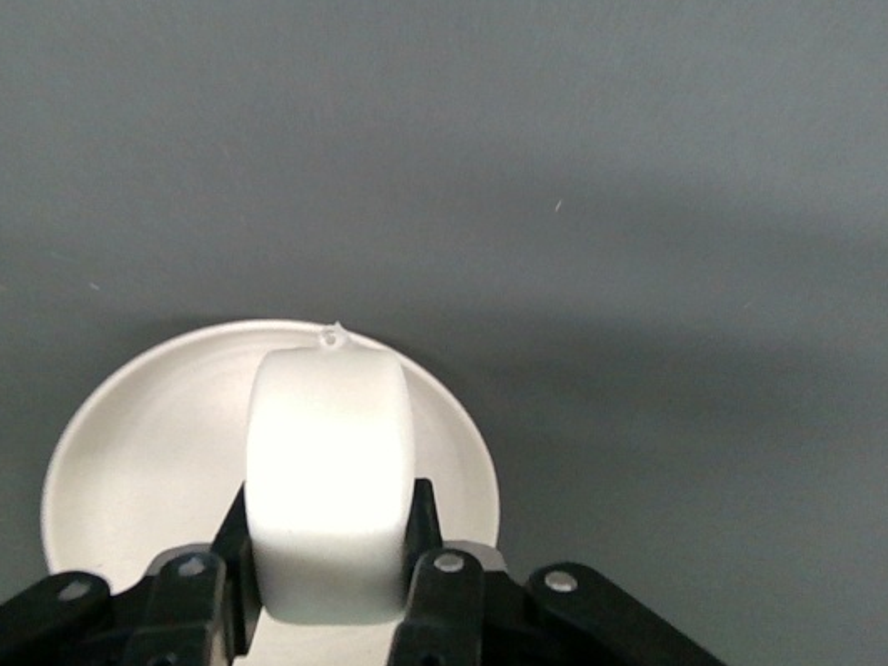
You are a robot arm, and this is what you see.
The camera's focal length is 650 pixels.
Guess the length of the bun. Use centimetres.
5.9

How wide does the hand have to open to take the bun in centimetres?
3.5

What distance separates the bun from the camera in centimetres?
12.9

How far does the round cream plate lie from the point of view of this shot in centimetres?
30.1

